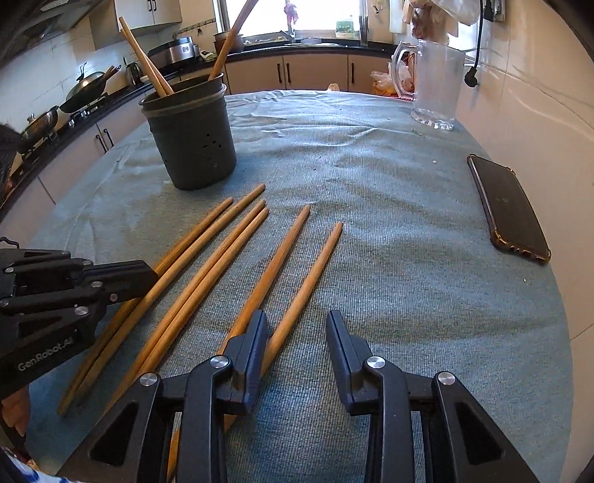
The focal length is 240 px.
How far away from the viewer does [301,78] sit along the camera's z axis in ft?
3.812

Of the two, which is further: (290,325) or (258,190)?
(258,190)

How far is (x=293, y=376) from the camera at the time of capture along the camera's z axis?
0.351 ft

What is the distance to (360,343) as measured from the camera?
9.1 centimetres

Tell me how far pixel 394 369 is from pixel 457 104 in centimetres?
41.9

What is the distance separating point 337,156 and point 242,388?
0.233m

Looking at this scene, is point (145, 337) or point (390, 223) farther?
point (390, 223)

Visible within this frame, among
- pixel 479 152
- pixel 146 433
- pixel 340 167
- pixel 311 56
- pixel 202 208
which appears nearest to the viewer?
pixel 146 433

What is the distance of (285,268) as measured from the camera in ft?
0.498

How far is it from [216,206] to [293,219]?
0.230 ft

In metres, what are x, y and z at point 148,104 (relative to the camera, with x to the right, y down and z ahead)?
(-0.123, -0.118, 0.146)

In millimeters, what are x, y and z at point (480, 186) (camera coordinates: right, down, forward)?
(199, -63, 197)

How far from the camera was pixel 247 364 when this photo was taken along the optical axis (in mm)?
75

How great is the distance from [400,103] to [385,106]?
0.059 meters

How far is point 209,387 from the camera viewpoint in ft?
0.196

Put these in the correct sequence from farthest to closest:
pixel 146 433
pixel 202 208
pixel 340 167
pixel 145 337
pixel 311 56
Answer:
pixel 311 56, pixel 340 167, pixel 202 208, pixel 145 337, pixel 146 433

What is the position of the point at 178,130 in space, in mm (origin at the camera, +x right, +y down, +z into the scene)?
(-99, -95, 168)

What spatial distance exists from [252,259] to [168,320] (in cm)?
6.9

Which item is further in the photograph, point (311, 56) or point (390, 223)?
point (311, 56)

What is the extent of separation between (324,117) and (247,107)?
16.2 cm

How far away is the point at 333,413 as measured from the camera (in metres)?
0.092

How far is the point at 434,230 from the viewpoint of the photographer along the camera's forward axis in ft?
0.547

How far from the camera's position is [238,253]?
16.2 cm
